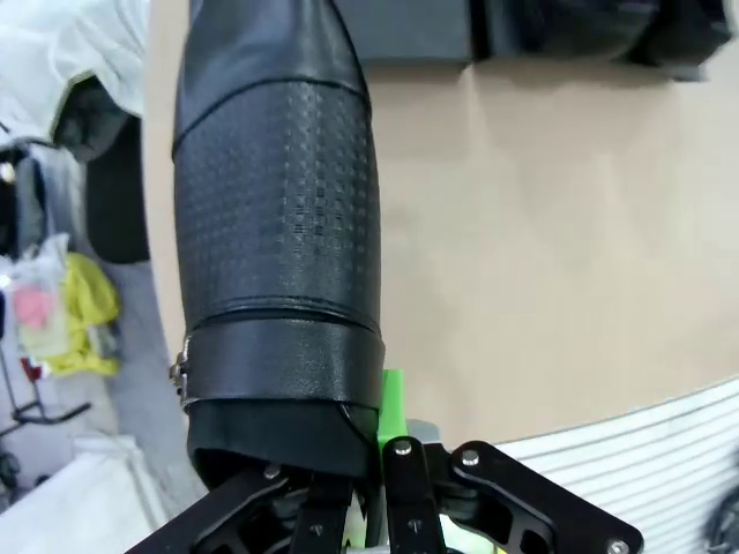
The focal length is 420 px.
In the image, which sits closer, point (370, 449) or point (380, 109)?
point (370, 449)

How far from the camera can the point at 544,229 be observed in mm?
334

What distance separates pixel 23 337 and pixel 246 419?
1.594 m

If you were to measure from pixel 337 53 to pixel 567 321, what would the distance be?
304 mm

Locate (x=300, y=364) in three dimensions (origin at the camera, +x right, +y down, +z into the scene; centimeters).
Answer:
(-1.9, 2.1, 10.6)

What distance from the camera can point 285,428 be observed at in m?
0.103

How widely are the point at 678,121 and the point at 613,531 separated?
0.416m

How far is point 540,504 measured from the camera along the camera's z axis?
0.080 meters

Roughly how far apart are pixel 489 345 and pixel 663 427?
23.6 cm

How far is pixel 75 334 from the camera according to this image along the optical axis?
3.729 ft

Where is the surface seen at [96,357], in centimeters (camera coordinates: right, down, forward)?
(-91.8, 24.4, 116.8)

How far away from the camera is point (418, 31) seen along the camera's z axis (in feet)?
0.847

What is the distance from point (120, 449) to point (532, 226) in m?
1.654

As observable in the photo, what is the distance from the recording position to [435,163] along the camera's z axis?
1.093 feet

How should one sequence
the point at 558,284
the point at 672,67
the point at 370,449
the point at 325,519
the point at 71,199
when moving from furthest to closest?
1. the point at 71,199
2. the point at 558,284
3. the point at 672,67
4. the point at 370,449
5. the point at 325,519

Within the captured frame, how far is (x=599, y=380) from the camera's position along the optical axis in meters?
0.345

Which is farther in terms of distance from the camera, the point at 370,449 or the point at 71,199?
the point at 71,199

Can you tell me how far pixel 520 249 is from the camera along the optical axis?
0.337 metres

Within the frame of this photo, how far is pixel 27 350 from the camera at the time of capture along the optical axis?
1.123 m

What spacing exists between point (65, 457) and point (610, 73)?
2.138m

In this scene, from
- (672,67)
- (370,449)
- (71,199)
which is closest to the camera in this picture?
(370,449)

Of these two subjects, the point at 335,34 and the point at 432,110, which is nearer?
the point at 335,34

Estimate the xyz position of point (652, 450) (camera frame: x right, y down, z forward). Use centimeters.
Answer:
(30.5, 18.2, 35.8)
